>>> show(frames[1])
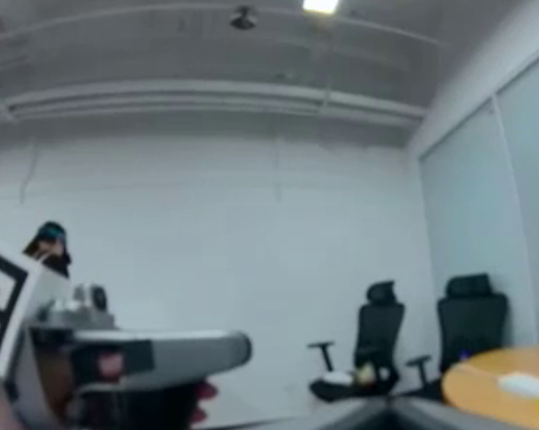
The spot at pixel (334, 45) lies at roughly 8.5 feet from the camera.
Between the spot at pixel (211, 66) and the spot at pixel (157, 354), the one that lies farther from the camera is the spot at pixel (211, 66).
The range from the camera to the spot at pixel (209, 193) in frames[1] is 9.1 feet.
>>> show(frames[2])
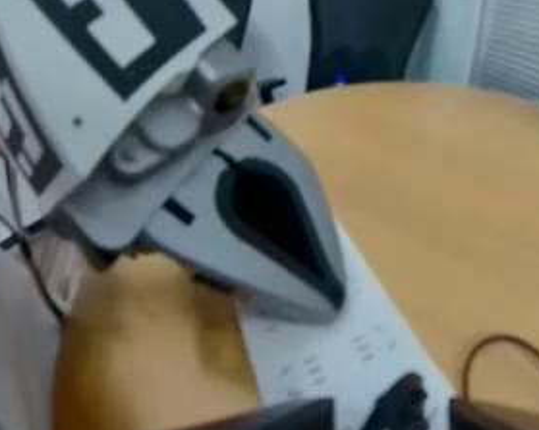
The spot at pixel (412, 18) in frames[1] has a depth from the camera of 7.8 feet.
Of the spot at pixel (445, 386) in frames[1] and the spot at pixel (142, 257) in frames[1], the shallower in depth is the spot at pixel (445, 386) in frames[1].
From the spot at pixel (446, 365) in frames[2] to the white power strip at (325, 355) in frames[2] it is 0.3 feet.
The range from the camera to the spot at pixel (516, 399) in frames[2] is 0.4 feet.
